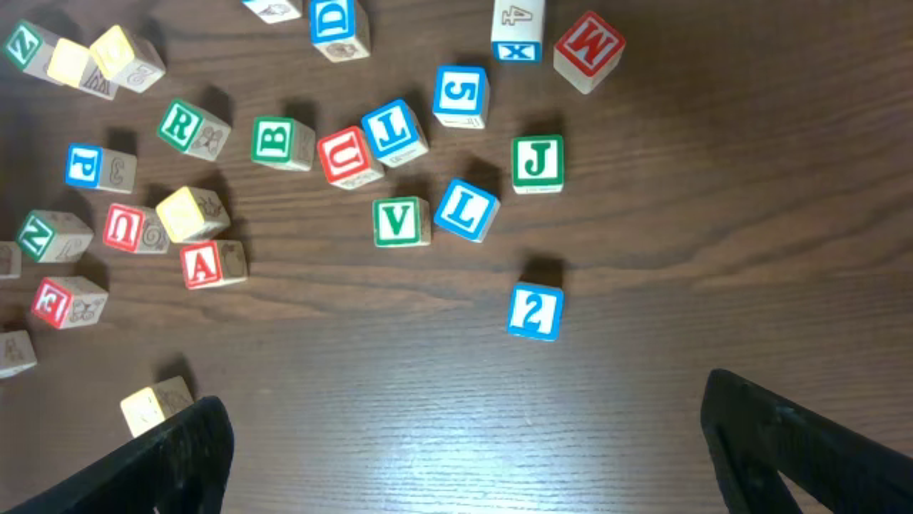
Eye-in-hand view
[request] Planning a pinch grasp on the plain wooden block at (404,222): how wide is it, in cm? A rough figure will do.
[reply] approx. 4 centimetres
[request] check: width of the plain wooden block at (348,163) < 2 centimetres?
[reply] no
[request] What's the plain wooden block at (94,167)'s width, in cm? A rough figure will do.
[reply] approx. 3 centimetres
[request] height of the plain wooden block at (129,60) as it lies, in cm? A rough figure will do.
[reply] approx. 3 centimetres
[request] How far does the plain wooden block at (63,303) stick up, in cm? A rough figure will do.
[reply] approx. 3 centimetres
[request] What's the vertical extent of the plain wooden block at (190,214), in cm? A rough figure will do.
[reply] approx. 3 centimetres
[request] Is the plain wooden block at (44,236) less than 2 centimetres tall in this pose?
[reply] no
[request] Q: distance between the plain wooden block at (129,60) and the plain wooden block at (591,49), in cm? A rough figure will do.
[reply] approx. 32 centimetres
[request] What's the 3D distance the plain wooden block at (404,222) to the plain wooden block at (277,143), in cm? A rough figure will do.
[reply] approx. 10 centimetres
